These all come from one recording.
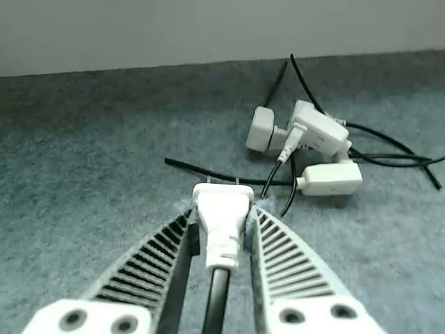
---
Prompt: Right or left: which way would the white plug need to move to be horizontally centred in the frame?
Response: Left

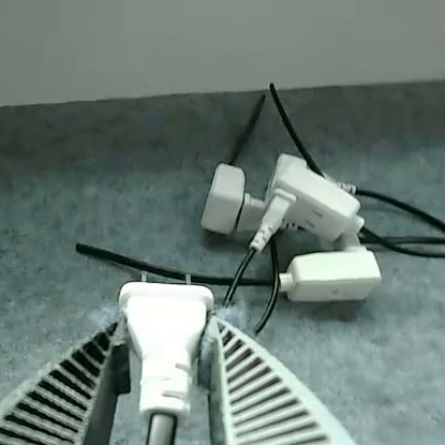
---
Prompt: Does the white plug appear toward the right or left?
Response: Right

